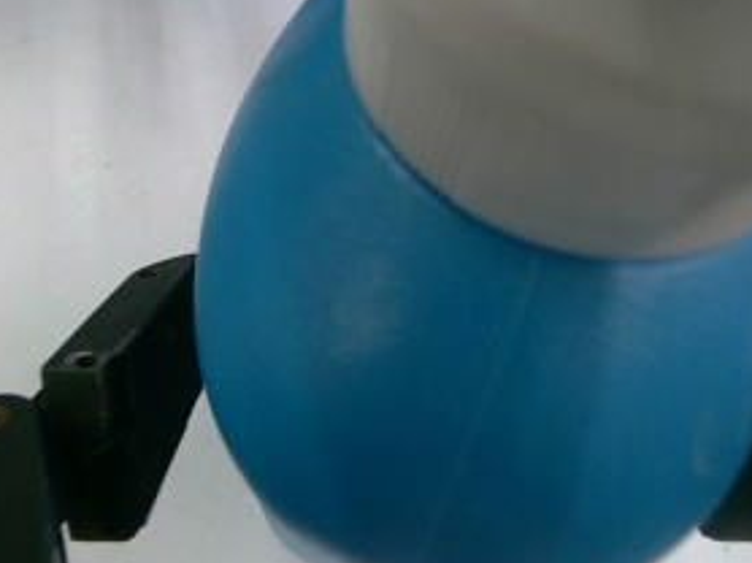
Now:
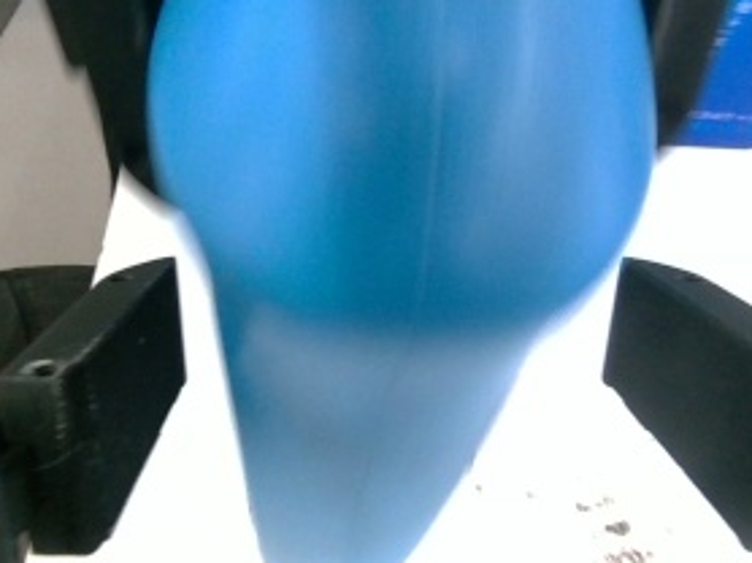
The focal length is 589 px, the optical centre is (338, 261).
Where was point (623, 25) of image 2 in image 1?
moved
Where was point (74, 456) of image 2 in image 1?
on the gripper
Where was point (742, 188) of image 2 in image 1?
out of view
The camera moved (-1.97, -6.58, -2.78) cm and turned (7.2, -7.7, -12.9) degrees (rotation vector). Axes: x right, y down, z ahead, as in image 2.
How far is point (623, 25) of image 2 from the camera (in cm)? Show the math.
Match in image 1: it moved, so can't triangulate
Depth ≈ 6.5 cm
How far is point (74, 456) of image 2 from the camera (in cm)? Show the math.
Match in image 1: it moves with the camera, so can't triangulate
Depth ≈ 6.8 cm
